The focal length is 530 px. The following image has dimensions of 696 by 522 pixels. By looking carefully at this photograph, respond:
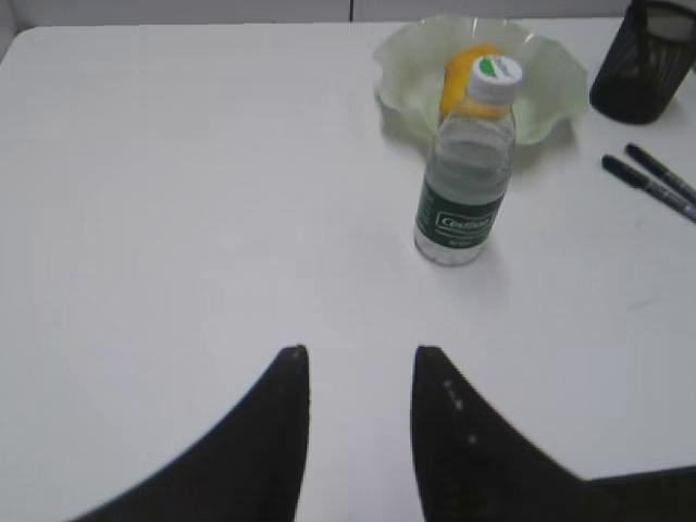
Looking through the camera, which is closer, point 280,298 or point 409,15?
point 280,298

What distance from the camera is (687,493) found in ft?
1.095

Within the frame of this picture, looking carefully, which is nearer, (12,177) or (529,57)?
(12,177)

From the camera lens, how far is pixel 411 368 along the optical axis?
374mm

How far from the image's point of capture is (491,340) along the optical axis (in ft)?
1.283

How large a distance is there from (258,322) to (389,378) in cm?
10.4

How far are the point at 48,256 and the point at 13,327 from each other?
0.211 feet

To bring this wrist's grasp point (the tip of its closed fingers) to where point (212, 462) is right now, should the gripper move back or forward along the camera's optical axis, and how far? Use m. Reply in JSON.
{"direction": "back", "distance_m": 0.046}

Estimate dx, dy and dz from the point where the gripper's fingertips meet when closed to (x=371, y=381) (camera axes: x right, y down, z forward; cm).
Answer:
(1.3, 6.0, 24.6)

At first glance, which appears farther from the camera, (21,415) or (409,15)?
(409,15)

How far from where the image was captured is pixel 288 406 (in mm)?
91

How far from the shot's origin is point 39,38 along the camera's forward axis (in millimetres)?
616

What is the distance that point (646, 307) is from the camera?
417 mm

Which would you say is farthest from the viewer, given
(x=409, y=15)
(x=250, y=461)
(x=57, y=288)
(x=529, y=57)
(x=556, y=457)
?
(x=409, y=15)

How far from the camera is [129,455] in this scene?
329 millimetres

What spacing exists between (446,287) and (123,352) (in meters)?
0.240

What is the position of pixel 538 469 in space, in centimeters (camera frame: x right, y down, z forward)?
(2.6, 3.1, 7.3)

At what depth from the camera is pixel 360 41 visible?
64.7 centimetres

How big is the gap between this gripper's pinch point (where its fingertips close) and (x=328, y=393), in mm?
249

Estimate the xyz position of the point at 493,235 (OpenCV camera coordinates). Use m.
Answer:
(0.124, -0.005, 0.456)

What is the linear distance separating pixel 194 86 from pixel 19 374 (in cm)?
33.7

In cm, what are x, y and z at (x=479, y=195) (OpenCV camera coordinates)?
(9.0, -3.2, 36.8)

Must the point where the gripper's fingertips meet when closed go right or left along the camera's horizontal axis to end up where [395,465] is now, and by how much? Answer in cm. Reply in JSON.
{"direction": "right", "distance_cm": 2.7}

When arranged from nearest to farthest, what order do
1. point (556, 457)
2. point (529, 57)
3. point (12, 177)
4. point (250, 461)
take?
point (250, 461)
point (556, 457)
point (12, 177)
point (529, 57)

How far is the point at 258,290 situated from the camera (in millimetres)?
409

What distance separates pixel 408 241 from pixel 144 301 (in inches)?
8.35

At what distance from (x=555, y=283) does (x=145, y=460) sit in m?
0.321
